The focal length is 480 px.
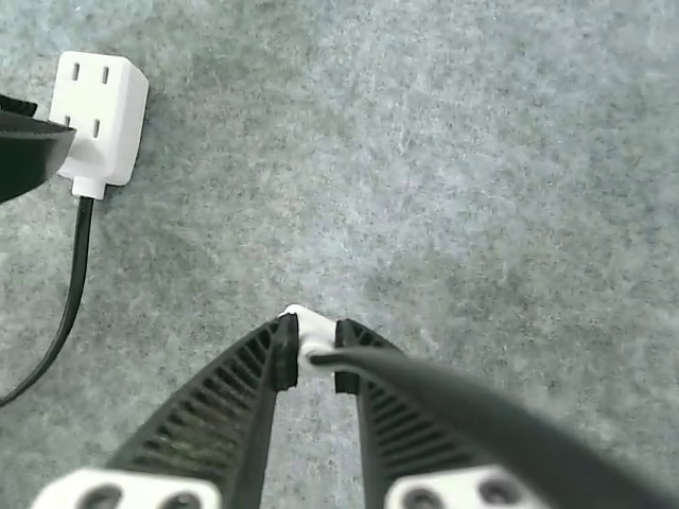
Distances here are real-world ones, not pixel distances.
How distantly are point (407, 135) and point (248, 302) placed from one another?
0.099m

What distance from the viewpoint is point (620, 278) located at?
0.197 metres

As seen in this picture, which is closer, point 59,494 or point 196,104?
point 59,494

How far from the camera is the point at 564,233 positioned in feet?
0.657

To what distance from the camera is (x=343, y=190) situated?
0.207 m

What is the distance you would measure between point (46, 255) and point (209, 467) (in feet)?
0.563

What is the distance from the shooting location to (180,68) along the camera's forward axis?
0.716 feet

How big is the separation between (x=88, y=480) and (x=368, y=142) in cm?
16.7

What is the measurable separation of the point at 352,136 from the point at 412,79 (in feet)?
0.120

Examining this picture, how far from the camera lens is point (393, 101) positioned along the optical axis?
0.211 meters

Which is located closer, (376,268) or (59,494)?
(59,494)

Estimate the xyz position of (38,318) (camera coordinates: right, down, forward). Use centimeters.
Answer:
(-12.8, 2.9, 20.8)

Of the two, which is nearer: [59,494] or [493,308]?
[59,494]

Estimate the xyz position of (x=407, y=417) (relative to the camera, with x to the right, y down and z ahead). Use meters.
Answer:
(0.014, 0.032, 0.093)

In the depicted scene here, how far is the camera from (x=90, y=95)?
0.665 ft

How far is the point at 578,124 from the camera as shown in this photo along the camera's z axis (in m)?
0.206

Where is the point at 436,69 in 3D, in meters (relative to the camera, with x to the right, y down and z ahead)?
(0.045, -0.080, 0.212)

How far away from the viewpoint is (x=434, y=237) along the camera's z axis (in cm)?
20.3

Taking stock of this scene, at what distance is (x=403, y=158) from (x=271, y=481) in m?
0.145

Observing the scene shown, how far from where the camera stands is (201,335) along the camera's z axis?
0.203 meters

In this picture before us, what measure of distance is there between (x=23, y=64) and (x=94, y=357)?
14.0 cm
